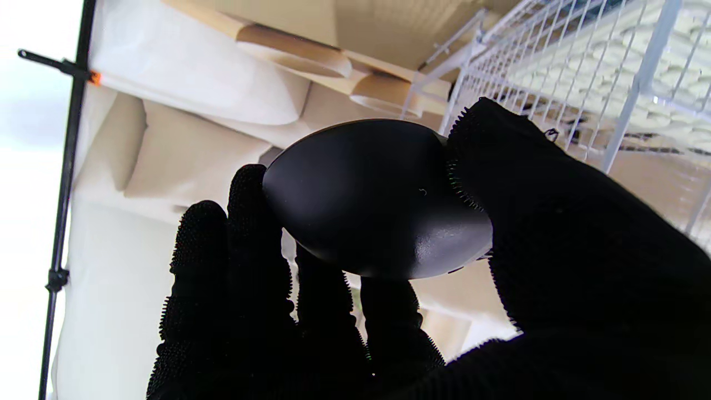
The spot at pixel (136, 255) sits 0.639 m from the camera.
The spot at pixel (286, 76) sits 0.577 m from the camera.
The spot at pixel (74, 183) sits 0.592 m from the camera.
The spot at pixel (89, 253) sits 0.628 m from the camera.
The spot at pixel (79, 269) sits 0.635 m from the camera.
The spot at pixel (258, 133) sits 0.591 m from the camera.
